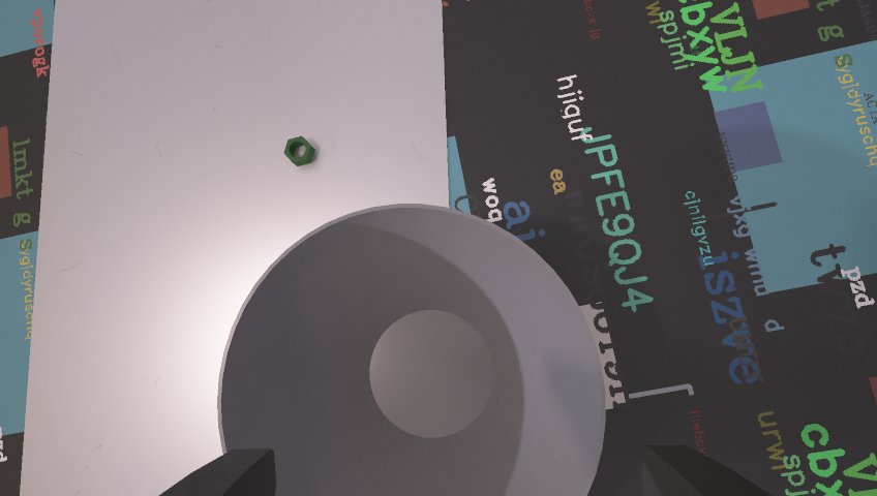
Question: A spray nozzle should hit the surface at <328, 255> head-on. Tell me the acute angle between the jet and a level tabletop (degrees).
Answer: about 21 degrees

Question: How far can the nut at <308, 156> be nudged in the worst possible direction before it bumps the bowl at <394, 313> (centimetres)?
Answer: about 7.6 cm

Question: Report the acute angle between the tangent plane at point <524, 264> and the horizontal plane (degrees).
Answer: about 72 degrees

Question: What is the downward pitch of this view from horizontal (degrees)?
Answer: about 80 degrees

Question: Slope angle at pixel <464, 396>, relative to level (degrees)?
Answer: about 0 degrees

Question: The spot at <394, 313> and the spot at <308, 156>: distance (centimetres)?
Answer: about 9.2 cm

